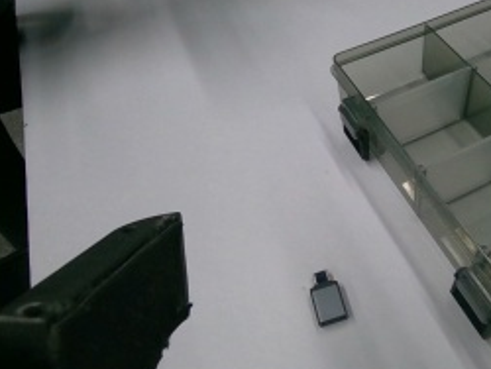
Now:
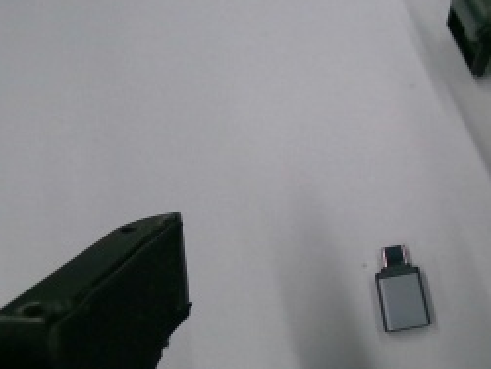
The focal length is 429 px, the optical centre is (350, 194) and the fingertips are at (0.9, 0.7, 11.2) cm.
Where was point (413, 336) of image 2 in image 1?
[338, 327]
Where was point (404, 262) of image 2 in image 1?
[328, 280]
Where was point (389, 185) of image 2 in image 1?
[315, 233]
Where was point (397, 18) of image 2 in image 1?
[313, 131]
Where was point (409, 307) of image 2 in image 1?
[333, 307]
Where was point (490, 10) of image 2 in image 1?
[360, 121]
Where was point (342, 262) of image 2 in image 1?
[288, 285]
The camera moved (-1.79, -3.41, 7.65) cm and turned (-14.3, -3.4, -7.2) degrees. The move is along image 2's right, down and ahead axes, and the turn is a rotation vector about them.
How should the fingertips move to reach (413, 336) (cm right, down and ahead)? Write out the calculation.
In image 1: (338, 327)
Lens distortion: small
With the camera's turn undone = (338, 327) rotated by (14.3, 3.4, 7.2) degrees = (354, 215)
Disparity in y = 215 - 336 = -121 px
Pixels from centre = 215 - 194 = 21 px
Depth = (focal length * move down - pixels from centre * move ahead) / disparity = (429 * (-3.41) - 21 * 7.65) / (-121) = (-1462.89 - 160.65) / (-121) = -1623.54 / (-121) = 13.4 cm
Right of the camera = (x - centre x) * depth / focal length = (413 - 350) * 13.4 / 429 = 2.0 cm
Down from the camera = (y - centre y) * depth / focal length = (336 - 194) * 13.4 / 429 = 4.4 cm
Offset = (right, down, depth) - fingertips = (2.0, 4.4, 13.4) - (0.9, 0.7, 11.2) = (1.1, 3.7, 2.2) cm
If I closed now, would that point be between the fingertips? no
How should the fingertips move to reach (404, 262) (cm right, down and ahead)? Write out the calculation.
In image 1: (328, 280)
Lens distortion: small
With the camera's turn undone = (328, 280) rotated by (14.3, 3.4, 7.2) degrees = (350, 170)
Disparity in y = 170 - 262 = -92 px
Pixels from centre = 170 - 194 = -24 px
Depth = (focal length * move down - pixels from centre * move ahead) / disparity = (429 * (-3.41) - (-24) * 7.65) / (-92) = (-1462.89 - (-183.6)) / (-92) = -1279.29 / (-92) = 13.9 cm
Right of the camera = (x - centre x) * depth / focal length = (404 - 350) * 13.9 / 429 = 1.7 cm
Down from the camera = (y - centre y) * depth / focal length = (262 - 194) * 13.9 / 429 = 2.2 cm
Offset = (right, down, depth) - fingertips = (1.7, 2.2, 13.9) - (0.9, 0.7, 11.2) = (0.8, 1.5, 2.7) cm
If I closed now, would that point be between the fingertips? no
